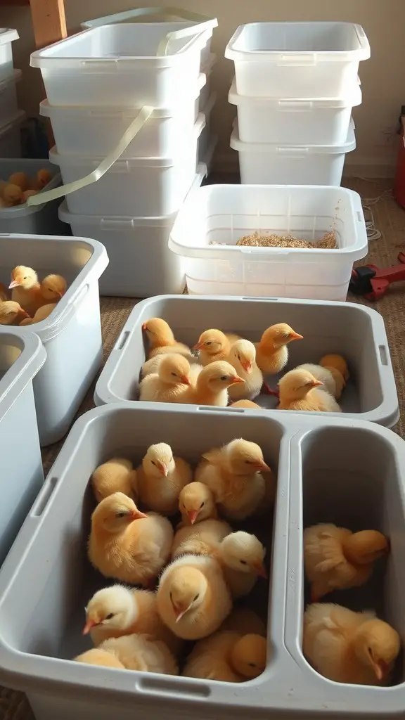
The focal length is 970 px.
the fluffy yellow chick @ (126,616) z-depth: 91 centimetres.
